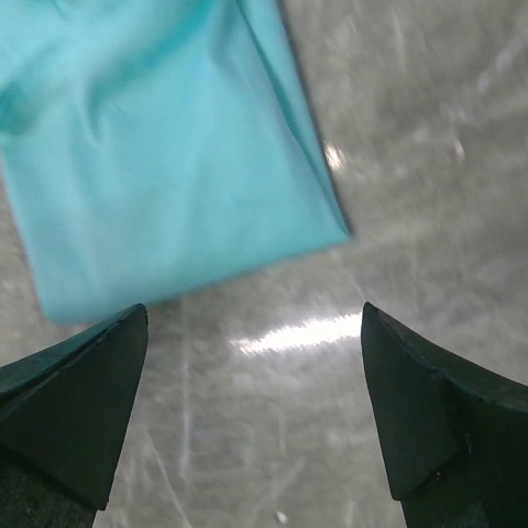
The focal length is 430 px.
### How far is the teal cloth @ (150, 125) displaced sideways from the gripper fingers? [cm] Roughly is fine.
7 cm left, roughly.

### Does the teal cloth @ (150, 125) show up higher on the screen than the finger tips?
Yes.

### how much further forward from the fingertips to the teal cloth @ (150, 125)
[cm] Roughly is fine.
I'd say 14 cm.

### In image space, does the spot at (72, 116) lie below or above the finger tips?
The spot at (72, 116) appears above the finger tips in the image.

